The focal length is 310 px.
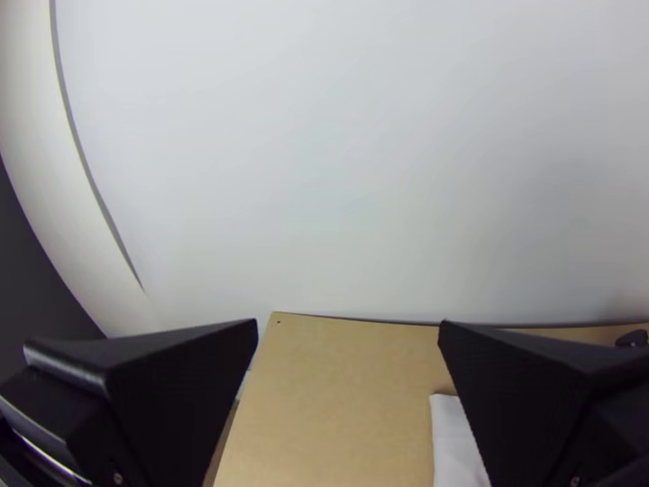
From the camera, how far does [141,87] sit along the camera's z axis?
0.419 metres

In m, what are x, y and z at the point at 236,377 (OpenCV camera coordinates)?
(-0.028, 0.042, 0.089)

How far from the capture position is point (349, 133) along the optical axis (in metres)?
0.419

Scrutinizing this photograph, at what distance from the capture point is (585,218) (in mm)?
408

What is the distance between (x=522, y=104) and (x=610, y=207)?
28.0 centimetres

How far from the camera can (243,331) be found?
97mm

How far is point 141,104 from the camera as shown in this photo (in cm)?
43.8

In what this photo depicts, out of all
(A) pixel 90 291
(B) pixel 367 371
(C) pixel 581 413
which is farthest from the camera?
(A) pixel 90 291

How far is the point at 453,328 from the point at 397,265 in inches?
18.21

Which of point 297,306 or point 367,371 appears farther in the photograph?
point 297,306

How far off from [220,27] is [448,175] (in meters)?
0.401

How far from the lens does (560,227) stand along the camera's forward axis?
0.432 m

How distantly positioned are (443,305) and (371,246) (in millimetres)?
206

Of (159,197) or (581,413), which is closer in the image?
(581,413)

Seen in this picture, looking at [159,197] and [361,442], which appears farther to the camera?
[159,197]

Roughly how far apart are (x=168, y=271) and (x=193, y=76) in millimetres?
462

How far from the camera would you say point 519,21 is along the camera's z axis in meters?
0.262

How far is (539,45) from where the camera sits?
0.273m

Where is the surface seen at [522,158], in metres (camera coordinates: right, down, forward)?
(0.289, -0.128, 0.380)

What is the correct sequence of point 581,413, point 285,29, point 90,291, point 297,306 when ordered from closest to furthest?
point 581,413 < point 285,29 < point 297,306 < point 90,291

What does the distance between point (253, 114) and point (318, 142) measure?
0.350 feet

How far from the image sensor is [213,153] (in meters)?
0.476

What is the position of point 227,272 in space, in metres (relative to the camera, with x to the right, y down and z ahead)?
(-0.206, 0.062, 0.640)
